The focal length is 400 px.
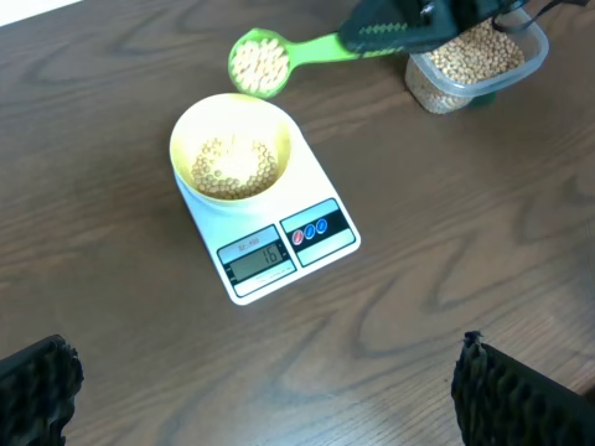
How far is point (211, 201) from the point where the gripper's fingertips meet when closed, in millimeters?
285

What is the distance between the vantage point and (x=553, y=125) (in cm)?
54.2

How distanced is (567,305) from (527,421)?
45.5 cm

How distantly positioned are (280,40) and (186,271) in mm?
248

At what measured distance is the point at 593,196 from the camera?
50.8 cm

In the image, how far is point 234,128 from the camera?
1.413ft

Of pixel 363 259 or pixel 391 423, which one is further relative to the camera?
pixel 363 259

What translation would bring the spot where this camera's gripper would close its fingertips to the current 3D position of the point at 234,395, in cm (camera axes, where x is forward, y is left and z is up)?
(28.6, 5.3, -13.2)

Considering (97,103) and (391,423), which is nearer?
(391,423)

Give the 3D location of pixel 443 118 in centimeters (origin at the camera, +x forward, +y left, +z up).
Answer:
(52.7, -18.5, 13.4)

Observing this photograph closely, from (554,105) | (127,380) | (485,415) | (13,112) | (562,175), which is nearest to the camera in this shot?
(485,415)

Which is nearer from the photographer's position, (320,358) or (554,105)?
(320,358)

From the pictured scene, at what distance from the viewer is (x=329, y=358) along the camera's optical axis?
0.404 m

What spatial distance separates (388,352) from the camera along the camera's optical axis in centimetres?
41.3

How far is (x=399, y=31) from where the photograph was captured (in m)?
0.284

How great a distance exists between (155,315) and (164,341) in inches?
1.09

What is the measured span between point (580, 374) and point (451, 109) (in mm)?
325

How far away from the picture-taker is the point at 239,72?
0.286 m

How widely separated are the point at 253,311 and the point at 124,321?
0.426 ft

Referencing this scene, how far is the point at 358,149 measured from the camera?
0.496 m

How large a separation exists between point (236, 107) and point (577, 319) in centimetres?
42.7

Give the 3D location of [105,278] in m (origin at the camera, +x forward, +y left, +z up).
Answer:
(0.405, 0.200, -0.057)

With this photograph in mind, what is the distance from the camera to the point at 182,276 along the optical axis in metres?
0.415

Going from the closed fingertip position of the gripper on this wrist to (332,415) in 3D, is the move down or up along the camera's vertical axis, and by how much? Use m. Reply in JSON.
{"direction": "down", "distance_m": 0.150}

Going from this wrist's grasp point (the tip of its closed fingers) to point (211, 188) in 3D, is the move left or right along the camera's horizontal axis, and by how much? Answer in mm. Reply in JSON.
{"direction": "left", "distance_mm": 81}

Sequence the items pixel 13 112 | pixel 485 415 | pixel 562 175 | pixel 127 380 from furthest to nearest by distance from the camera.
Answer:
pixel 562 175
pixel 13 112
pixel 127 380
pixel 485 415

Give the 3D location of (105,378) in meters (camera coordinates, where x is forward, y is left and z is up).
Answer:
(0.372, 0.184, -0.149)
